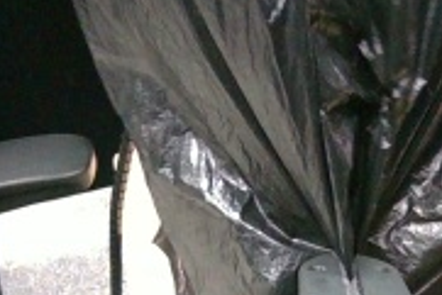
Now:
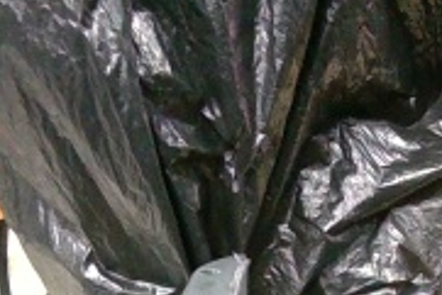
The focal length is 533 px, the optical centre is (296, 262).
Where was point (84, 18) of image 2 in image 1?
out of view
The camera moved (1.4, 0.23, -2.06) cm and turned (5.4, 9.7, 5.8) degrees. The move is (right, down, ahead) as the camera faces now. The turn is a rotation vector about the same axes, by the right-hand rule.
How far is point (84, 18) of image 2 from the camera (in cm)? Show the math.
Match in image 1: out of view, so can't triangulate
Depth ≈ 8.6 cm
